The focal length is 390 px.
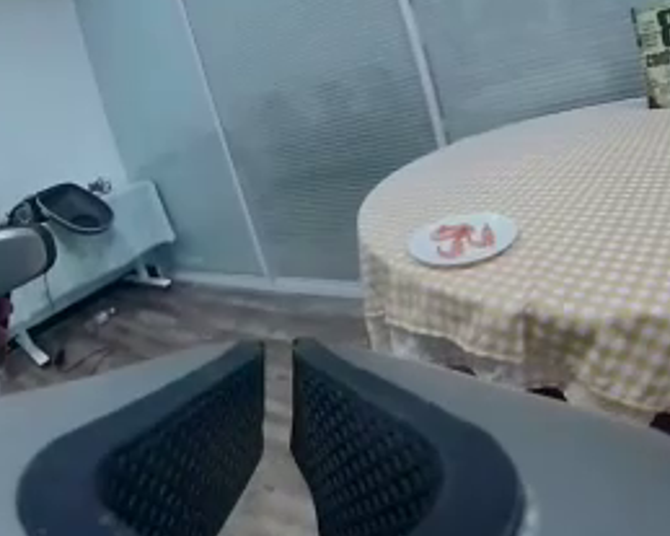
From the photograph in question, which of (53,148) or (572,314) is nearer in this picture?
(572,314)

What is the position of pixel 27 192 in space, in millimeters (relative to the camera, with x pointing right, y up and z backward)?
(-1895, 359, -1957)

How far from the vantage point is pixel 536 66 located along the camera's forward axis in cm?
110.4

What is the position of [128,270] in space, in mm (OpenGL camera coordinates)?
(-1477, -78, -2633)

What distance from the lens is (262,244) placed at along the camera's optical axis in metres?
2.083

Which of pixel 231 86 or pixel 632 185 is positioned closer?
pixel 632 185

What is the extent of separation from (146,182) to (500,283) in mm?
2331

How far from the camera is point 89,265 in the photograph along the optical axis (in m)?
2.015

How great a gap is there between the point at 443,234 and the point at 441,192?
214mm

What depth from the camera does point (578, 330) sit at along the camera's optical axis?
365mm

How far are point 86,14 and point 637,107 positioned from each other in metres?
2.920

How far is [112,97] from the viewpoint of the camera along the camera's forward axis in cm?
210.0

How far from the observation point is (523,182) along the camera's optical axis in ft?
2.230

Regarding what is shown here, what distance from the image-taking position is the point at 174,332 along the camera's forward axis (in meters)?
2.018

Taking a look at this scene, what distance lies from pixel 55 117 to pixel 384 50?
6.985 feet

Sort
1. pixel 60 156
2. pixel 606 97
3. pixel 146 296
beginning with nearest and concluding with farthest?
pixel 606 97 < pixel 60 156 < pixel 146 296

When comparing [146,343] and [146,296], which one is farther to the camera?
[146,296]

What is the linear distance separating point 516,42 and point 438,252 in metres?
0.985

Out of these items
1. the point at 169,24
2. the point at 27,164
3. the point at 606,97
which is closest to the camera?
the point at 606,97

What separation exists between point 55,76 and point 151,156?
0.894 meters

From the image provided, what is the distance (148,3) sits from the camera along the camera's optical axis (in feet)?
5.299

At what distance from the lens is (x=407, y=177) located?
3.059 feet

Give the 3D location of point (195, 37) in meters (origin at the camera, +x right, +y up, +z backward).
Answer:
(-0.679, 1.109, -1.599)
